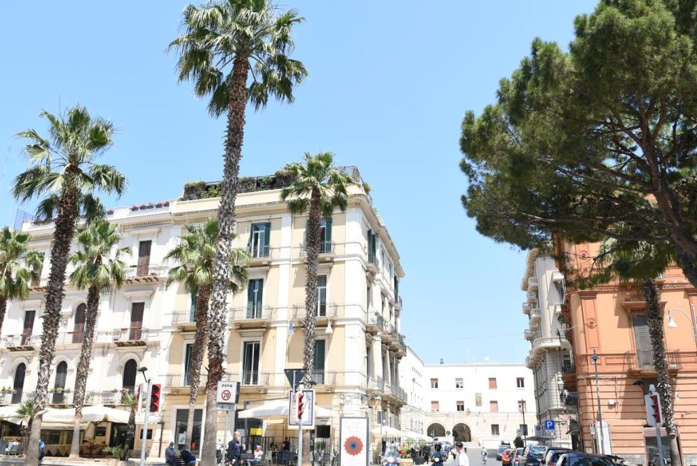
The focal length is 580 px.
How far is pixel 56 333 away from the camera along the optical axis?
20.1 m

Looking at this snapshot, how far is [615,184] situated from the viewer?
15.9 metres

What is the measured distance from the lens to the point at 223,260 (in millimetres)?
18071

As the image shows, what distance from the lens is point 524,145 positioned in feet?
51.3

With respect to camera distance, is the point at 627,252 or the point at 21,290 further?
the point at 21,290

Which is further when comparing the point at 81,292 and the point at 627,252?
the point at 81,292

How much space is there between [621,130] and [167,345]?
96.0 feet

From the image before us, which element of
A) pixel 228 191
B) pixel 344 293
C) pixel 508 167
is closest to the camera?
pixel 508 167

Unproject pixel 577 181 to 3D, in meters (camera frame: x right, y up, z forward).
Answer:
(6.48, 1.45, 16.51)

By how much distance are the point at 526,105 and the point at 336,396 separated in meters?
21.2

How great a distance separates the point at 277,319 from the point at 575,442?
21599 millimetres

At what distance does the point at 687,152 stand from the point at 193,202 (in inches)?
1159

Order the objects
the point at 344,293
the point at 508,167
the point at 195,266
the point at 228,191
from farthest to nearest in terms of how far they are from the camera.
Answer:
the point at 344,293
the point at 195,266
the point at 228,191
the point at 508,167

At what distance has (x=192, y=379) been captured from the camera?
88.5 ft

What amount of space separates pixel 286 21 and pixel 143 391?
1467 centimetres

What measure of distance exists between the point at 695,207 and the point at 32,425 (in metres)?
21.8

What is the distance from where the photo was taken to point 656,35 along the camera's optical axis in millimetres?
12983

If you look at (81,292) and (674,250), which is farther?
(81,292)

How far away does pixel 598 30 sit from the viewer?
13.3 metres

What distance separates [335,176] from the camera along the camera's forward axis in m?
29.5

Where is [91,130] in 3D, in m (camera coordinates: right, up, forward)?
(-9.44, 3.75, 21.41)

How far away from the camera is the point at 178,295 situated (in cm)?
3685

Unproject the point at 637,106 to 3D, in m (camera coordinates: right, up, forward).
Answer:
(7.28, 3.17, 14.79)
